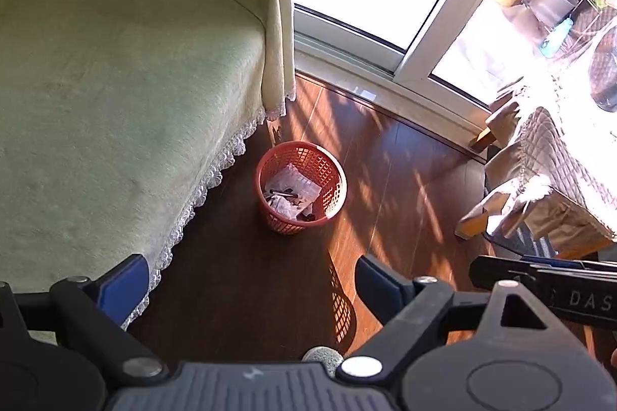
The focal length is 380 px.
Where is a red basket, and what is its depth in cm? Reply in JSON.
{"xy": [314, 163], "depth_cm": 103.3}
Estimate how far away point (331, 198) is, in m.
0.979
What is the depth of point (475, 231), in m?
1.086
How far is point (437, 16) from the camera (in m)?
1.026
